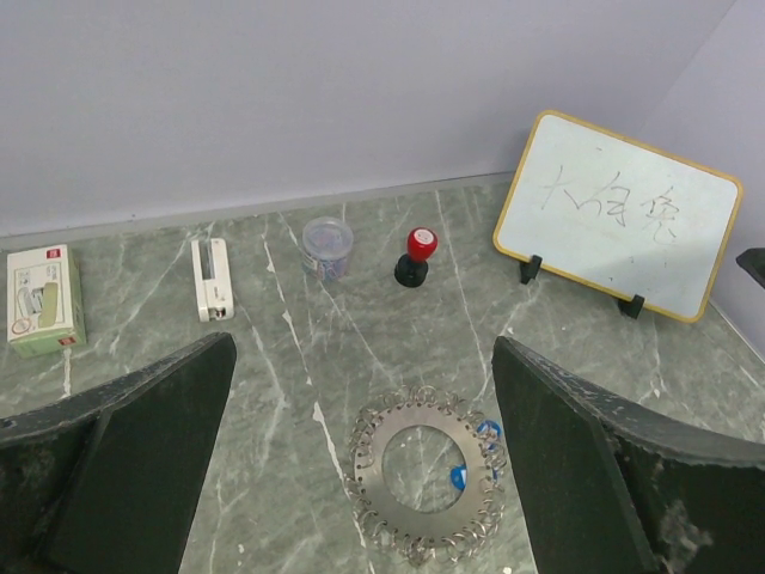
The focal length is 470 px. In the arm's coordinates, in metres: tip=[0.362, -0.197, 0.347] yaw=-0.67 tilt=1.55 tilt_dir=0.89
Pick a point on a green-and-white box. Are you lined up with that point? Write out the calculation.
Green-and-white box: at (46, 322)
Spot straight below the gripper: (311, 546)
Offset right in the picture: about -0.272 m
Offset up in the picture: about 0.169 m
Picture right, in the arm's axes = (cos(yaw), sin(yaw)) = (cos(-0.67), sin(-0.67)) = (0.784, -0.621)
Picture up, in the arm's axes = (-sin(yaw), cos(yaw)) = (0.621, 0.784)
Move = offset right * picture right + offset up * picture up = -0.272 * (0.784, -0.621) + 0.169 * (0.621, 0.784) = (-0.108, 0.301) m
New position = tip + move = (0.362, -0.197) + (-0.108, 0.301) = (0.254, 0.104) m
Distance to move = sqrt((-0.108)^2 + 0.301^2) = 0.320 m
Lined up (within 0.02 m)? 0.320 >= 0.02, so no
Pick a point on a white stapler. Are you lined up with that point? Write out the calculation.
White stapler: at (210, 275)
Spot straight below the gripper: (311, 546)
Offset right in the picture: about -0.141 m
Offset up in the picture: about 0.258 m
Picture right, in the arm's axes = (cos(yaw), sin(yaw)) = (cos(-0.67), sin(-0.67)) = (0.784, -0.621)
Picture up, in the arm's axes = (-sin(yaw), cos(yaw)) = (0.621, 0.784)
Move = offset right * picture right + offset up * picture up = -0.141 * (0.784, -0.621) + 0.258 * (0.621, 0.784) = (0.050, 0.290) m
New position = tip + move = (0.362, -0.197) + (0.050, 0.290) = (0.412, 0.093) m
Distance to move = sqrt(0.050^2 + 0.290^2) = 0.294 m
Lined up (within 0.02 m)? 0.294 >= 0.02, so no
